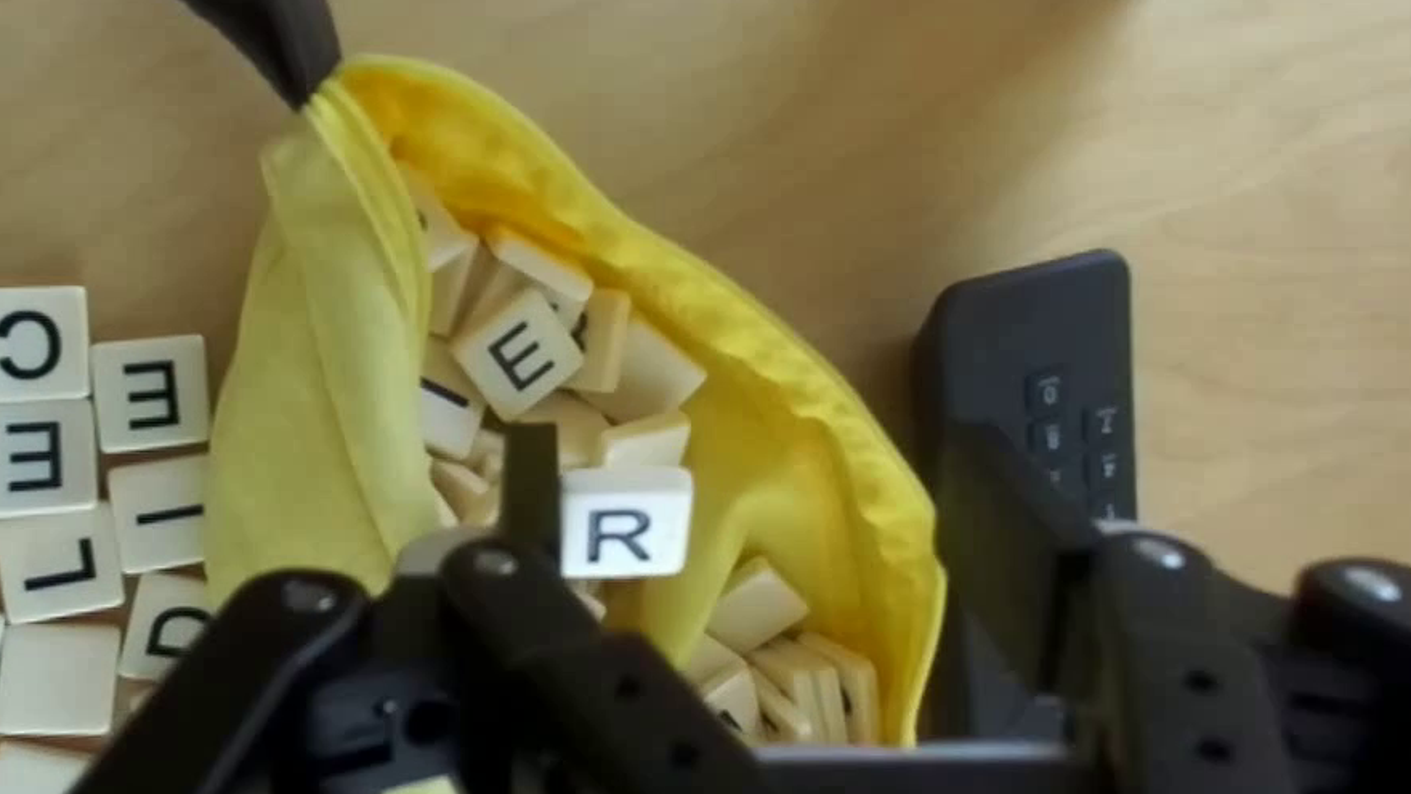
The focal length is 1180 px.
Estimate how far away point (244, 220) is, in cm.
20.7
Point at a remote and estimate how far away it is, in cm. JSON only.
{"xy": [1026, 311], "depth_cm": 22.8}
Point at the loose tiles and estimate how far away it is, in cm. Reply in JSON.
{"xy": [48, 467], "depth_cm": 19.7}
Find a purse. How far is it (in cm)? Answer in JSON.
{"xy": [316, 400], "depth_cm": 17.0}
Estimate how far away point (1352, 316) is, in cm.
28.6
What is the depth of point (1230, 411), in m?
0.28
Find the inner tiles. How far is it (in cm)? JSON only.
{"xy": [513, 358], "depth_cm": 20.5}
